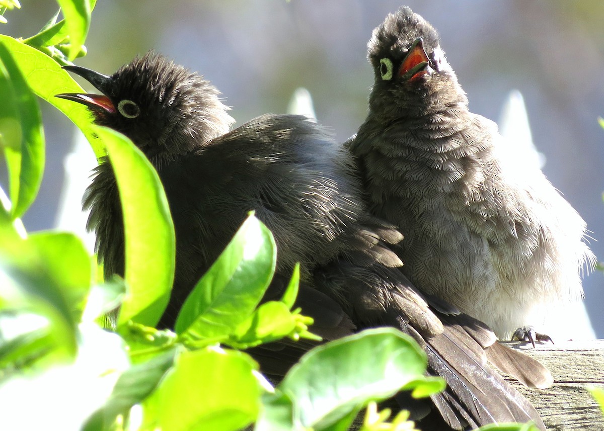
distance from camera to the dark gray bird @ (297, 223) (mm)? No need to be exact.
277 millimeters.
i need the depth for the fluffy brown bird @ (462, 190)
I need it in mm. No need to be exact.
285 millimeters.
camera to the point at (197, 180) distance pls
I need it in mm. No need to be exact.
292 millimeters.
